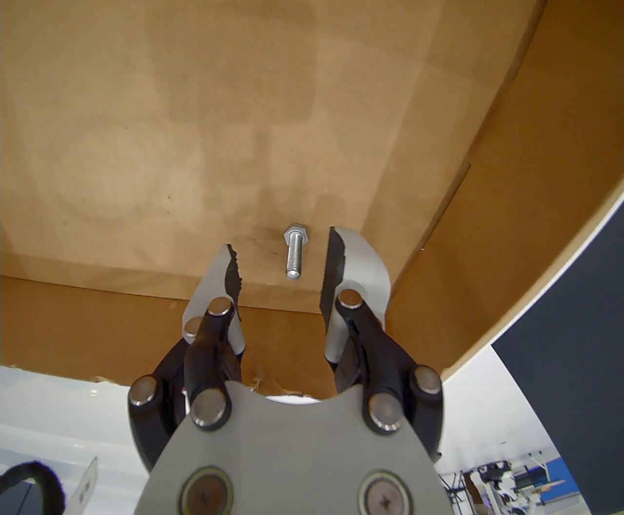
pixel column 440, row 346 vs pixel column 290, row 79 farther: Pixel column 440, row 346.
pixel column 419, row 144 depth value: 11.1 cm.
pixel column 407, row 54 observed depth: 9.1 cm.
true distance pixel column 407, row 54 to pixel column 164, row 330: 19.8 cm.
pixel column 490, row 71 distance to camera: 9.3 cm.
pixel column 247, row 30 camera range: 8.7 cm.
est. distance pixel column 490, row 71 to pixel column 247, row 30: 10.4 cm.
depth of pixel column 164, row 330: 15.2 cm.
